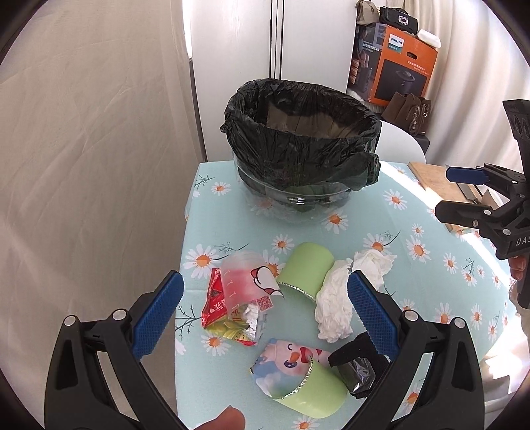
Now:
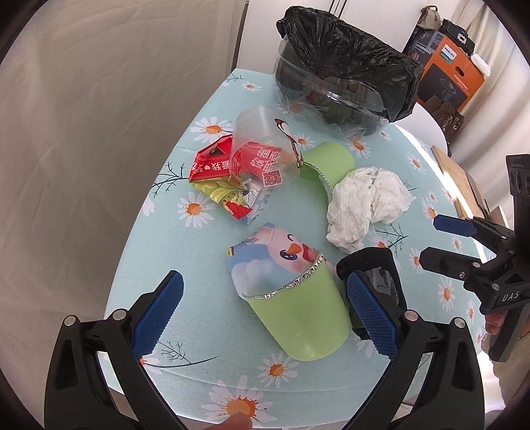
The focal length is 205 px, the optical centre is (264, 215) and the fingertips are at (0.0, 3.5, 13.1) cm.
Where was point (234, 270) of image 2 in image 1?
[257, 381]
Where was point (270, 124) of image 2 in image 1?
[248, 278]
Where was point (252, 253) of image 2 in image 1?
[265, 370]
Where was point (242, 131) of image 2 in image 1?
[227, 282]
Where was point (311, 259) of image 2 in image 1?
[308, 360]
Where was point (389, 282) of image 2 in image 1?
[367, 367]
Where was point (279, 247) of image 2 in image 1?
[283, 359]
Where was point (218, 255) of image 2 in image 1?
[244, 373]
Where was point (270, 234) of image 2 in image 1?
[274, 350]
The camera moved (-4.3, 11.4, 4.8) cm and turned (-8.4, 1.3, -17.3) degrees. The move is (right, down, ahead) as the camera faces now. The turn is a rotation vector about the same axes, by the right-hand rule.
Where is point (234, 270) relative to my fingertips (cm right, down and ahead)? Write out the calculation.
Same point in image 1: (257, 381)
Lens distortion: too large to triangulate
Depth ~ 16.2 cm
Right of the camera ~ -2.4 cm
Down from the camera ~ 4.5 cm
Offset = (right, down, depth) - fingertips = (-2.4, 4.5, 16.2) - (0.0, 3.5, 13.1) = (-2.4, 1.0, 3.1) cm
Between the fingers? no
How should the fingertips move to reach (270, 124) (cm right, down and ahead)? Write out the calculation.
Same point in image 1: (248, 278)
Lens distortion: too large to triangulate
Depth ~ 17.1 cm
Right of the camera ~ 0.6 cm
Down from the camera ~ -8.2 cm
Offset = (right, down, depth) - fingertips = (0.6, -8.2, 17.1) - (0.0, 3.5, 13.1) = (0.6, -11.7, 4.0) cm
Between the fingers? no
